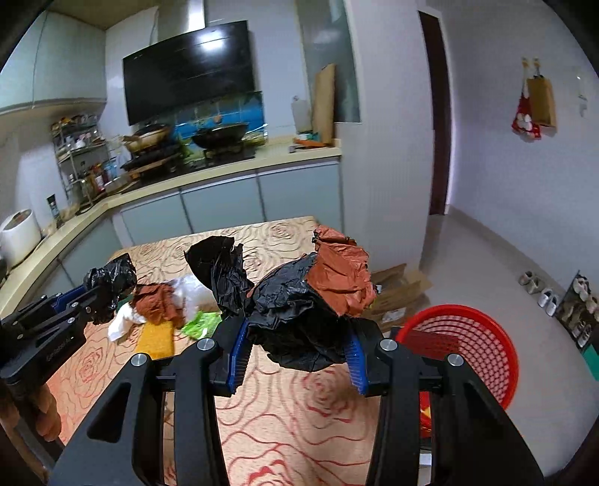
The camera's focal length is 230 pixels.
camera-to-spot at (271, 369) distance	0.25 metres
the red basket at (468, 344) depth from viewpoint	0.29 metres
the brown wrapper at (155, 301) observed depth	0.30 metres
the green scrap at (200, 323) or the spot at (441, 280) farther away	The spot at (441, 280)
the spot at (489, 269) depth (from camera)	1.21 metres
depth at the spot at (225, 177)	0.95 metres
